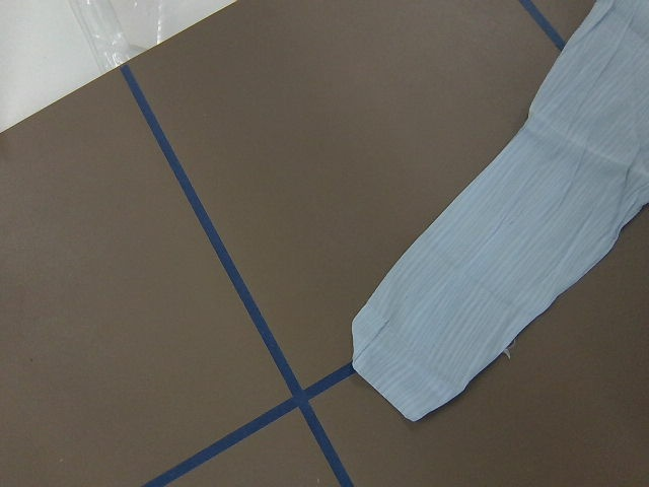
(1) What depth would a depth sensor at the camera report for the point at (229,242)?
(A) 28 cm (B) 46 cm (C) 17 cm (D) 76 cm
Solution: (B)
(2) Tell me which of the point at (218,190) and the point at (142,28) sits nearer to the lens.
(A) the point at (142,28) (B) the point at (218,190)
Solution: (B)
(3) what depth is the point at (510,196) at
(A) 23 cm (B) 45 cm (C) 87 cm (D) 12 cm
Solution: (B)
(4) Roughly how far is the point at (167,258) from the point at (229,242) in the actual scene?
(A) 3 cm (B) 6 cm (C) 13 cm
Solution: (B)
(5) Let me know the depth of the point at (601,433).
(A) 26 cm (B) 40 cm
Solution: (B)
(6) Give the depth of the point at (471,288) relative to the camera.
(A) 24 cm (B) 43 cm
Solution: (B)
